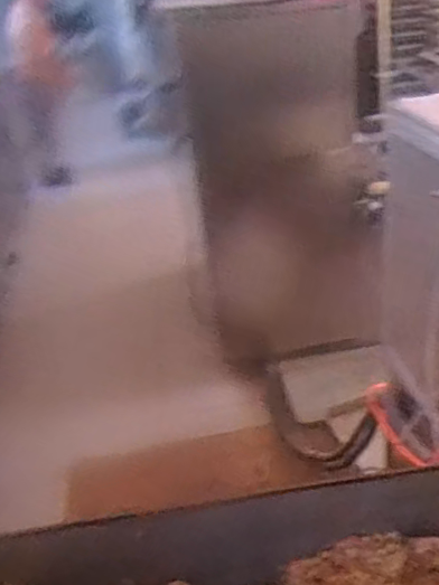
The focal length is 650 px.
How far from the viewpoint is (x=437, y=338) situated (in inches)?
46.92

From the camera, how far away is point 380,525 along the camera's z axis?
1.018 m

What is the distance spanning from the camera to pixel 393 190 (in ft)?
5.403

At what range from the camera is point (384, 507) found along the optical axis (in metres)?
1.019

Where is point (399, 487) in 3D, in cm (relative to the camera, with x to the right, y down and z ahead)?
(29.1, 31.6, 100.5)

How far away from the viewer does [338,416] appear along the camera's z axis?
250.0 cm

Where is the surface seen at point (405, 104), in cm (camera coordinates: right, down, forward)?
(37.5, -37.5, 130.4)

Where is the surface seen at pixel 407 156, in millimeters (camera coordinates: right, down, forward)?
(440, -317, 1513)

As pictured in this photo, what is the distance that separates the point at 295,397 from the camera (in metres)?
2.529

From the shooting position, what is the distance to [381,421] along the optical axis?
5.329 feet

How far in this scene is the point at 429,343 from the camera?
121.1cm

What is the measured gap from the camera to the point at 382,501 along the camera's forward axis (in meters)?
1.022
